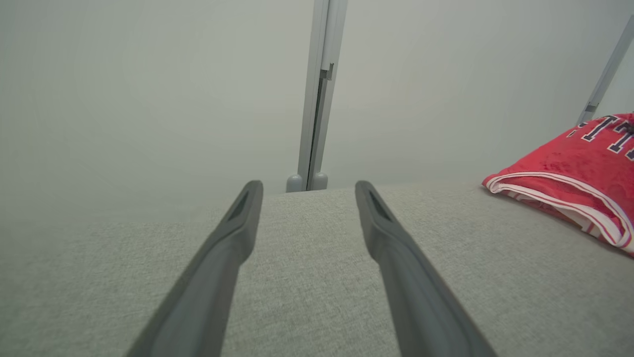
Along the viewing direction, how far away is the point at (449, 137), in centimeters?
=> ~71.4 cm.
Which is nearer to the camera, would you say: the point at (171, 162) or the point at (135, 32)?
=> The point at (135, 32).
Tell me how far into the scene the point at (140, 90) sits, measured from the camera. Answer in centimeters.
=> ~40.8 cm.
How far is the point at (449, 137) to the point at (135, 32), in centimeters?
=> ~77.6 cm.
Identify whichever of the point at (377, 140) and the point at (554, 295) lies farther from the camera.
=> The point at (377, 140).
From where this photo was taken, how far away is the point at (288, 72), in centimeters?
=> ~47.8 cm.
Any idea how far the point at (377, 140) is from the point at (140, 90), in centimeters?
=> ~51.8 cm.
